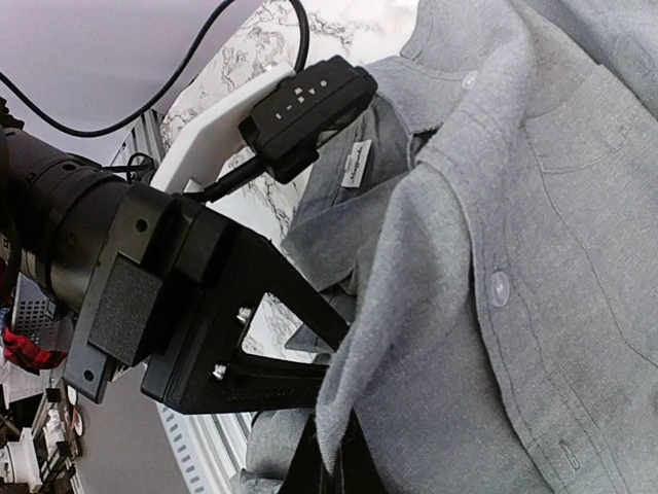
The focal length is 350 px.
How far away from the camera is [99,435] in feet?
1.281

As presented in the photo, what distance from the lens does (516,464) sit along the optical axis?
0.379 ft

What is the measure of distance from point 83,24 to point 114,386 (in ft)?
1.526

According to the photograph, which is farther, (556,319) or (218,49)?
(218,49)

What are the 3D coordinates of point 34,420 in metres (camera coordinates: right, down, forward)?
(-0.663, 0.405, 0.563)

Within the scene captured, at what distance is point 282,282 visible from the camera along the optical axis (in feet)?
0.378

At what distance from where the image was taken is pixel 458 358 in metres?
0.130

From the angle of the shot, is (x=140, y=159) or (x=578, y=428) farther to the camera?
(x=140, y=159)

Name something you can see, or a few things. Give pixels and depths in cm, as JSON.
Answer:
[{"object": "neck label", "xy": [358, 164], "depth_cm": 21.7}, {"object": "chest pocket", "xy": [596, 113], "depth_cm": 14.0}]

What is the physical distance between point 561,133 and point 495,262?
0.086 meters

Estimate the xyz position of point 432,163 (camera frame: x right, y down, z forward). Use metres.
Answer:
(0.041, -0.030, 0.124)

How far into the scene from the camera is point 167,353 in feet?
0.342

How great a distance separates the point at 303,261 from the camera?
0.218 metres

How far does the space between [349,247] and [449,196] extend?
0.087 metres

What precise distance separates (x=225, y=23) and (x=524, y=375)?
1.592 feet

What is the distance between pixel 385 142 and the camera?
20.9 cm

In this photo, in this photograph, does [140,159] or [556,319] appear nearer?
[556,319]

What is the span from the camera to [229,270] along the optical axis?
0.107 metres
